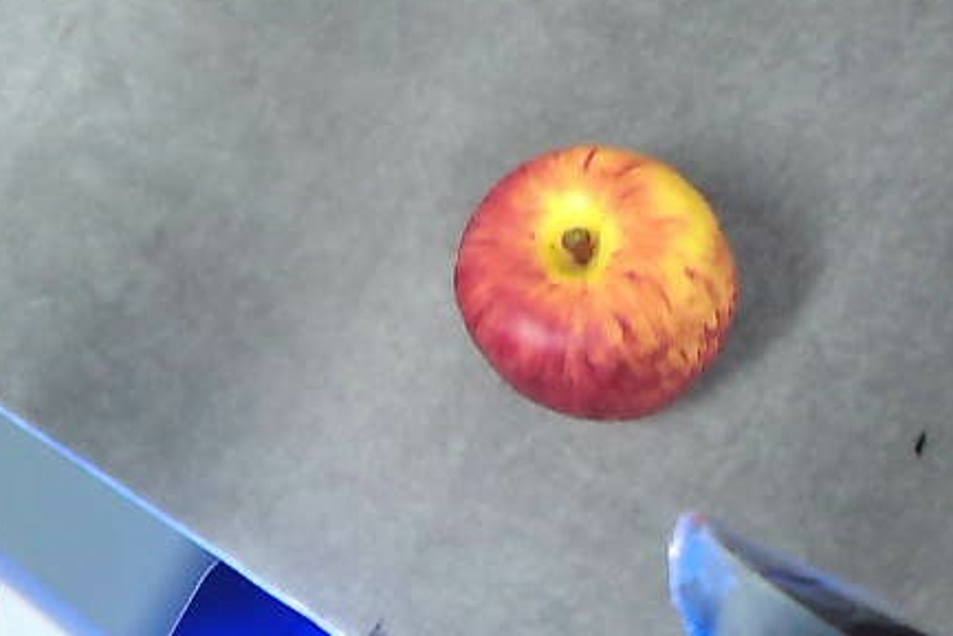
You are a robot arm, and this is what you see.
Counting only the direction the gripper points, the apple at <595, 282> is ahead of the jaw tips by 0.12 metres.
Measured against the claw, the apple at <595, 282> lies right.
